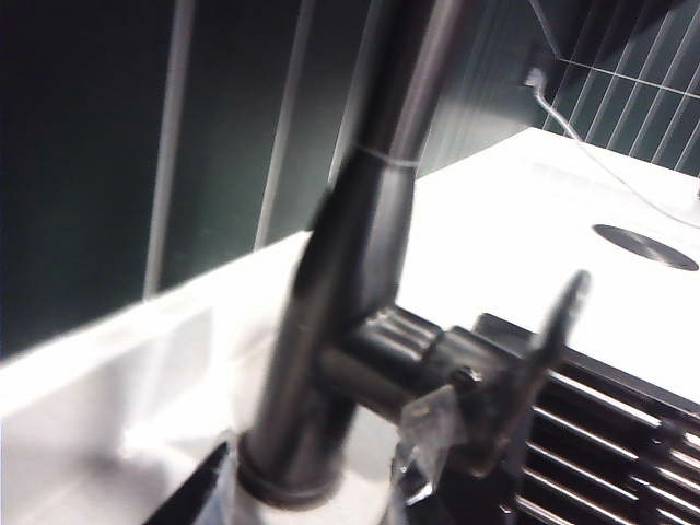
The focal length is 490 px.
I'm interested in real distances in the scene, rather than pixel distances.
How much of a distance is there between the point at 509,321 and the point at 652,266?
1.360 feet

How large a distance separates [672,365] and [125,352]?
1.413ft

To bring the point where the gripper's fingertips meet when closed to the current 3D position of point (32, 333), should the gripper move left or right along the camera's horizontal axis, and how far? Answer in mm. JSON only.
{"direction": "left", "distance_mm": 93}

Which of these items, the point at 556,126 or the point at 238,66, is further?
the point at 556,126

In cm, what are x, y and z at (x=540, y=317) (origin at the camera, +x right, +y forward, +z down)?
(16.1, 44.1, 4.8)

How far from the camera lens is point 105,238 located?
16.9cm

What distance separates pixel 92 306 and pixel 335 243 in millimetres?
90

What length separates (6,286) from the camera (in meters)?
0.14

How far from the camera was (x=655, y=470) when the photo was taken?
34.9 centimetres

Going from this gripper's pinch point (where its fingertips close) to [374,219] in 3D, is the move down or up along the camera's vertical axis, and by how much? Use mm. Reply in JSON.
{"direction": "up", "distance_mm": 52}

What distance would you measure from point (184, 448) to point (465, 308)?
0.27 m

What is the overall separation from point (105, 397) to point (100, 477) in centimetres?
3.0

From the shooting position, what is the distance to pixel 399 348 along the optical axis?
0.16 meters

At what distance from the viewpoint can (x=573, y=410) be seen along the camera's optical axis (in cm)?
36.5

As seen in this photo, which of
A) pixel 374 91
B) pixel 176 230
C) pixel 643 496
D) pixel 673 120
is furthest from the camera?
pixel 673 120

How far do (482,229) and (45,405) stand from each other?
1.842ft

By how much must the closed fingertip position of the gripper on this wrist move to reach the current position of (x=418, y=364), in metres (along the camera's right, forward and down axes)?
(0.028, 0.063, -0.006)

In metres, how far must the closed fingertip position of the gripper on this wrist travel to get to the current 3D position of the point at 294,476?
0.11

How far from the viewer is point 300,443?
18.8 cm

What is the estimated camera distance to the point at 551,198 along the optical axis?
0.95 m

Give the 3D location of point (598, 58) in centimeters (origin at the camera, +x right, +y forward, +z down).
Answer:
(83.1, 173.5, -71.4)

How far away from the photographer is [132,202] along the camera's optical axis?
6.82 inches

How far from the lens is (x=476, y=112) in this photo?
0.71 m

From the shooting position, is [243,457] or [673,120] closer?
[243,457]

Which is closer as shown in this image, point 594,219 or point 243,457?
point 243,457

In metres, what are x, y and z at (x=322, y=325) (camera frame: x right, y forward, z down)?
(-0.013, 0.167, 0.021)

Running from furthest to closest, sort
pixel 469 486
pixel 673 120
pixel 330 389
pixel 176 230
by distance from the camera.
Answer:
pixel 673 120 → pixel 469 486 → pixel 176 230 → pixel 330 389
